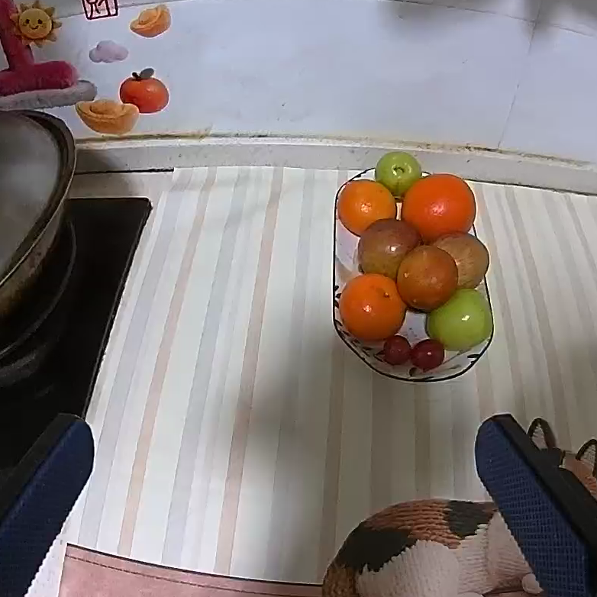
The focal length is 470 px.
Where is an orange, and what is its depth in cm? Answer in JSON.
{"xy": [369, 304], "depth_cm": 40.3}
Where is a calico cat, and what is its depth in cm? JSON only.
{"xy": [424, 563], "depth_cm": 32.0}
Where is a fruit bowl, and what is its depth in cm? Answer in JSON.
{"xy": [463, 360], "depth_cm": 40.2}
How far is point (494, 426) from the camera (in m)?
0.101
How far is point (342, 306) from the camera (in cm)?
41.4
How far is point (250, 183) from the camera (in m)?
0.574
